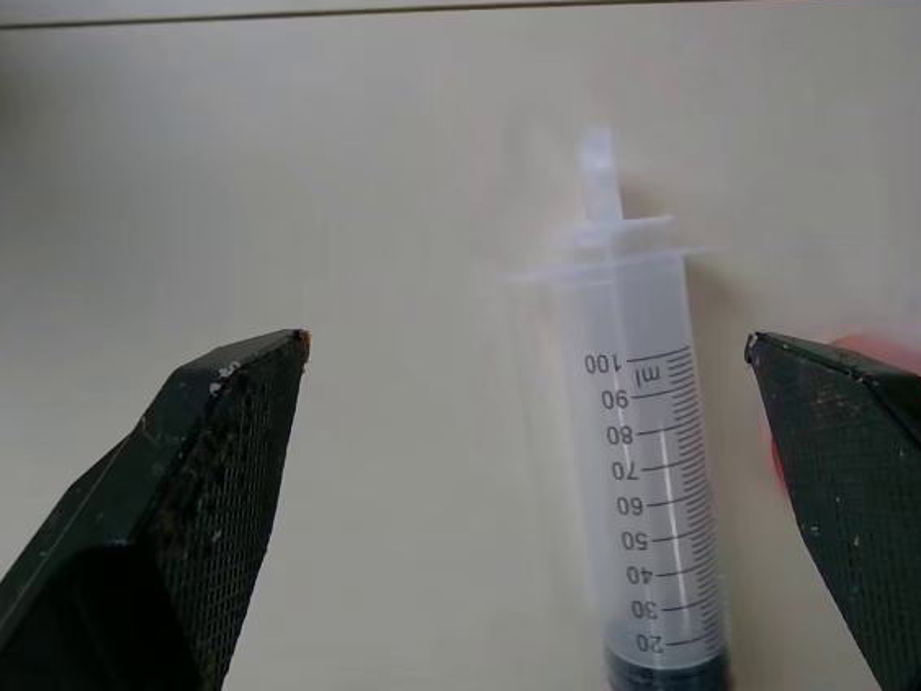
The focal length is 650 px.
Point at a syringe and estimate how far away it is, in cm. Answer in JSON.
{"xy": [620, 290], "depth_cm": 17.5}
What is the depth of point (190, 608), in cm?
6.2
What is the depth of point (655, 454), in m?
0.175
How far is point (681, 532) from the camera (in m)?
0.177
